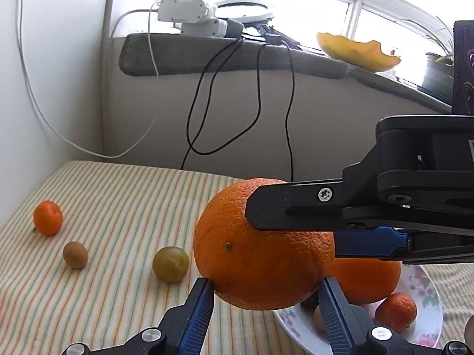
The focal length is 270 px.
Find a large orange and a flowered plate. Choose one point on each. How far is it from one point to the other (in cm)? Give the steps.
Large orange: at (255, 269), depth ≈ 11.0 cm
Flowered plate: at (294, 320), depth ≈ 19.0 cm
Gap across the image ≈ 6.3 cm
Depth gap = 19.0 − 11.0 = 8.0 cm
Distance = √(gap across the image² + depth gap²) = √(6.3² + 8.0²) = 10.2 cm
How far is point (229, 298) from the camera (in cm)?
11.8
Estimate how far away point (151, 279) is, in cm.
22.2
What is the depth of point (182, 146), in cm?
46.6
